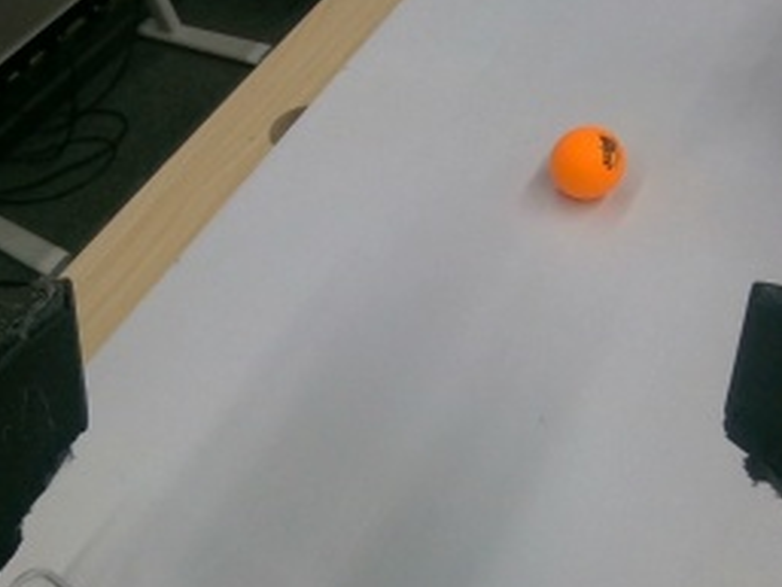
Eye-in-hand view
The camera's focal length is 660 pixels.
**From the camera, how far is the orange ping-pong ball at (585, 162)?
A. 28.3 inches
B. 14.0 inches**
B.

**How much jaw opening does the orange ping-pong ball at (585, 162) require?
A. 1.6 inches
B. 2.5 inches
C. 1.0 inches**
A.

